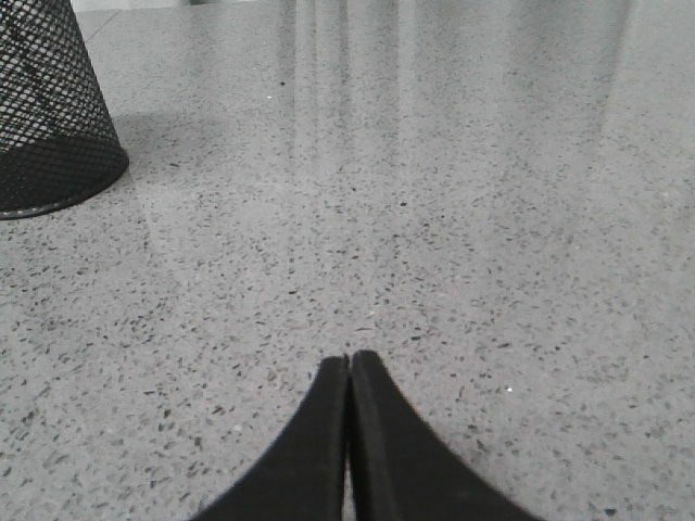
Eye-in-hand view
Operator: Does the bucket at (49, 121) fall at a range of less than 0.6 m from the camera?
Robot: yes
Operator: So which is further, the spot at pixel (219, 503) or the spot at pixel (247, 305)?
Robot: spot at pixel (247, 305)
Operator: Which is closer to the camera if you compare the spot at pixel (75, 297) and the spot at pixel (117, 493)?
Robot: spot at pixel (117, 493)
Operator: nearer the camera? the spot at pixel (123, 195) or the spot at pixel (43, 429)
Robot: spot at pixel (43, 429)
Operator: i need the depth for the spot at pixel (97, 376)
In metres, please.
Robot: 0.174
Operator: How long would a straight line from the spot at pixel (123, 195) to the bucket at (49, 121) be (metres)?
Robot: 0.045
